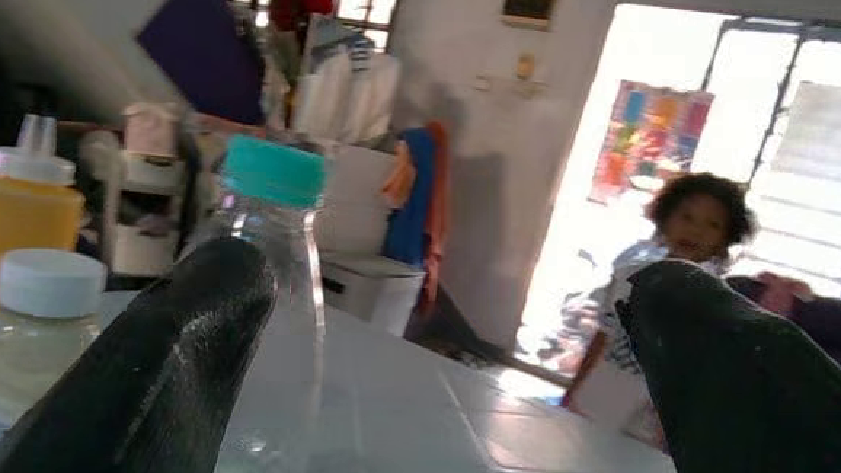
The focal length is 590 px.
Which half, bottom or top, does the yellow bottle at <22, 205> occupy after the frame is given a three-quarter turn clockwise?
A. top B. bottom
B.
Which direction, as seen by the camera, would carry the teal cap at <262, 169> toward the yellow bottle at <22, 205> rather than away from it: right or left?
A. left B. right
A.
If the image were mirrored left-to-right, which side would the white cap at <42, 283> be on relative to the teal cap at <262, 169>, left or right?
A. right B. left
A.
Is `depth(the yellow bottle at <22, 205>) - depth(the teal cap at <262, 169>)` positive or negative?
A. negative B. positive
B.
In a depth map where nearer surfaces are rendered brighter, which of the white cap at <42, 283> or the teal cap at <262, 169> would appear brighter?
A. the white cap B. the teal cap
B.
